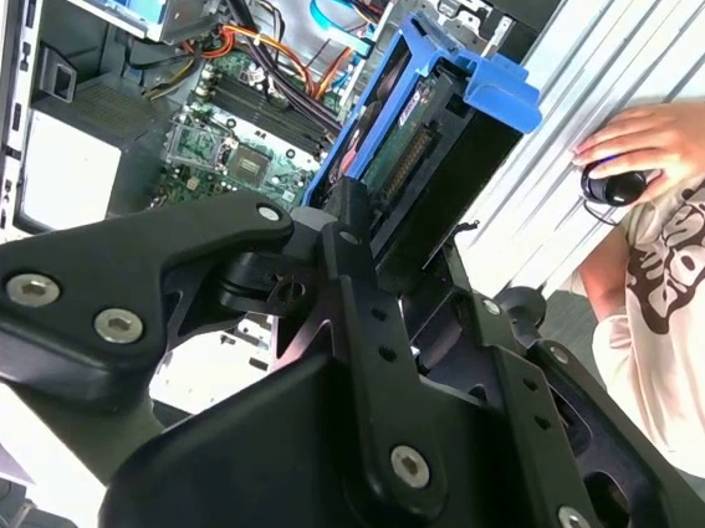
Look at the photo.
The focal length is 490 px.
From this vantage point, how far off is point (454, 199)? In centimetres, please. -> 13.3 cm
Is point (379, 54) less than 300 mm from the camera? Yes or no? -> no
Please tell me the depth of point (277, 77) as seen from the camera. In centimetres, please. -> 46.9 cm
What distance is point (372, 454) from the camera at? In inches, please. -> 2.5 in
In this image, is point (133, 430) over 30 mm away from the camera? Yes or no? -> yes
